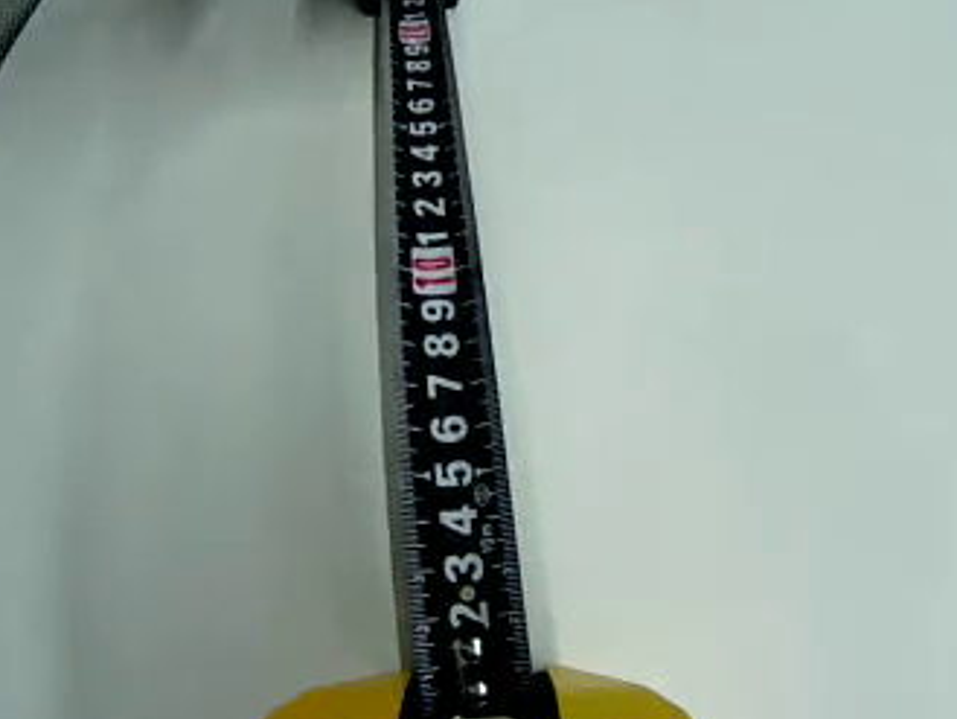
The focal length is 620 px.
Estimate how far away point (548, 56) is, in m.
0.193
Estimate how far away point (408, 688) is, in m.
0.101
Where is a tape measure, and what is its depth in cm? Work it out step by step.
Location: (452, 490)
Edges: (388, 362), (489, 353)
Span in pixels = √((489 - 388)² + (362 - 353)²) = 101 px
True span ≈ 2.3 cm
Depth = focal length × true span / span in pixels = 620 × 2.3 / 101 = 14.1 cm
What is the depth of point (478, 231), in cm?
16.7
